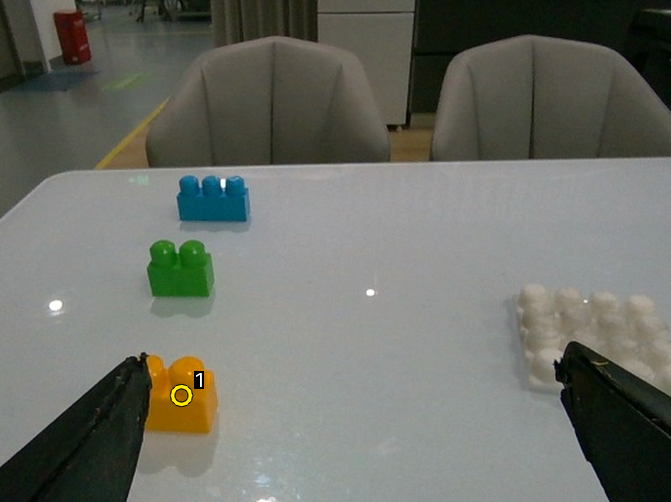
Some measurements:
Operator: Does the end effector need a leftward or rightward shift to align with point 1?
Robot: left
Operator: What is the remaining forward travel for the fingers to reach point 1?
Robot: 19.2cm
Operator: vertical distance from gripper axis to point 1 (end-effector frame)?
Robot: down 21.8cm
